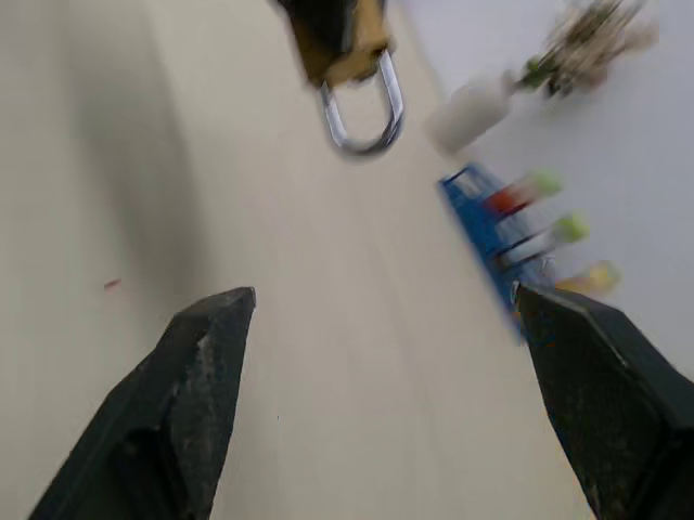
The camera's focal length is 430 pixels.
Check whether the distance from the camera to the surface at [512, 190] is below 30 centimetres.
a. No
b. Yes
a
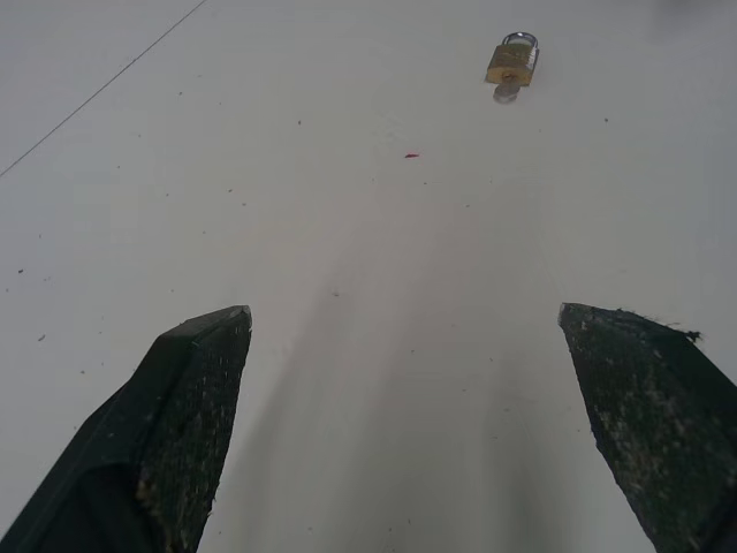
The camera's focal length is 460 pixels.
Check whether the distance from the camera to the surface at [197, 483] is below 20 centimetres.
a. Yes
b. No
a
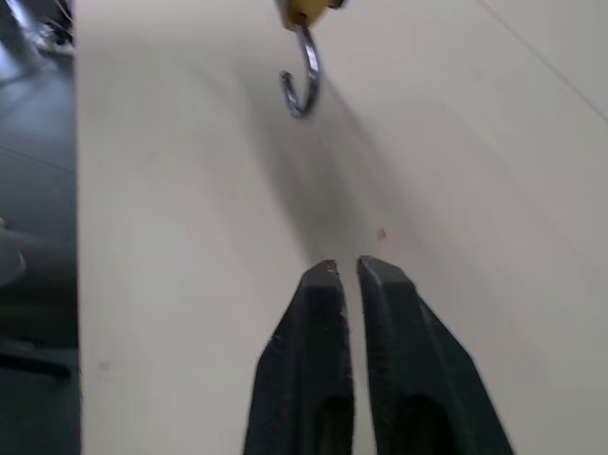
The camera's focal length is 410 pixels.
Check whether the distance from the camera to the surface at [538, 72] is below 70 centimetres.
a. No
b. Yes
b
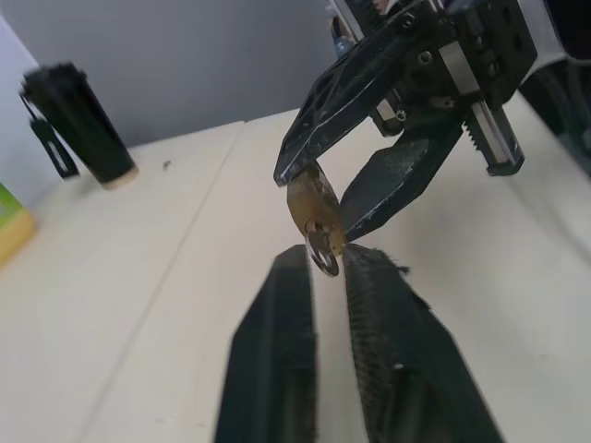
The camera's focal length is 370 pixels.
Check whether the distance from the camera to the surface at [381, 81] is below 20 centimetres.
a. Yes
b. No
a
